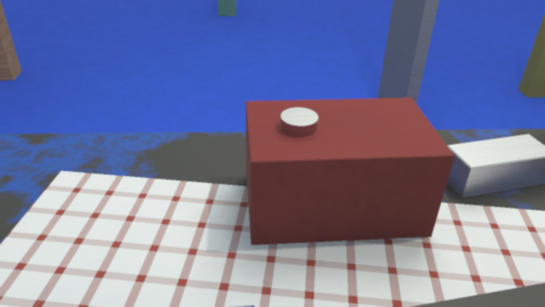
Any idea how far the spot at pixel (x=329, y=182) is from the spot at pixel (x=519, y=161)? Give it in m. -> Around 0.14 m
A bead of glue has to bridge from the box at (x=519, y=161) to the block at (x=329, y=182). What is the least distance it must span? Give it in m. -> Around 0.03 m
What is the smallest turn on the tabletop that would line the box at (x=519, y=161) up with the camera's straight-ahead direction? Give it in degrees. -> Around 74°
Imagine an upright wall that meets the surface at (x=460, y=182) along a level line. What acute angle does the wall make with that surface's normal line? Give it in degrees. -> Around 90°
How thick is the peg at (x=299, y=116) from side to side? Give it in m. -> Around 0.02 m
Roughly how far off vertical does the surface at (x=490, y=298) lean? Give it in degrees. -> Around 90°
